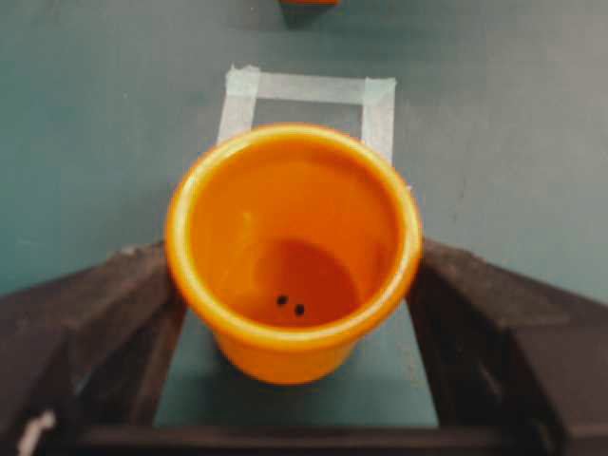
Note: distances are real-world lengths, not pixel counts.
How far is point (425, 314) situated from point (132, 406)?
68 millimetres

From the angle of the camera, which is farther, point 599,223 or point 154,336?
point 599,223

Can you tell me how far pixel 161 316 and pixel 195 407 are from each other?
0.041 metres

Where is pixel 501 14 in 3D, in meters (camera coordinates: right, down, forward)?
(0.082, -0.082, 0.237)

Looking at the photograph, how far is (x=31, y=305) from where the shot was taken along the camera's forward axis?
0.341 feet

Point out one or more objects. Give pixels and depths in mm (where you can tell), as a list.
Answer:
- cup (295, 242)
- tape square (296, 87): 221 mm

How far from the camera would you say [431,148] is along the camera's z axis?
20.7cm

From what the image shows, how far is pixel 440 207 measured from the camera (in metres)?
0.196

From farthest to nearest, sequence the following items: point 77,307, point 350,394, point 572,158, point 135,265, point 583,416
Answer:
point 572,158 > point 350,394 > point 135,265 > point 77,307 > point 583,416

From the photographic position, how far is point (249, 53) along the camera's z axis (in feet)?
0.752

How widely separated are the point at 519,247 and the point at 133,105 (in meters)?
0.141

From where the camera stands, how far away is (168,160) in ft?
0.678

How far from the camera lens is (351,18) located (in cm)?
23.7

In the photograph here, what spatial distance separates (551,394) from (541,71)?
6.61 inches

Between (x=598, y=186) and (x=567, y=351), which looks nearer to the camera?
(x=567, y=351)

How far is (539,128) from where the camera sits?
0.691 ft

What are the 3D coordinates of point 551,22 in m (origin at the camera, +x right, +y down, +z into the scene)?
(0.101, -0.079, 0.235)

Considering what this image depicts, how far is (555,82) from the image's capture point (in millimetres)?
220
